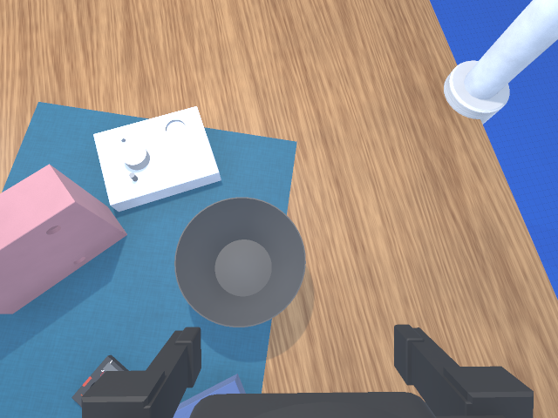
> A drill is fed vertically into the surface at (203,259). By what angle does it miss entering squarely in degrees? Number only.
62
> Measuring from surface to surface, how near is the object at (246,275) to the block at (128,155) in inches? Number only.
2.5
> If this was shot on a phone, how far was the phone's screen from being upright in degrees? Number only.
73
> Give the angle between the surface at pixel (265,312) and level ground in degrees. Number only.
65
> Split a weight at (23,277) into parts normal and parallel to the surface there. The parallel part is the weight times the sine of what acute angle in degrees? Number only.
90
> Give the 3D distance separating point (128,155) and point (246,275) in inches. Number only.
8.0
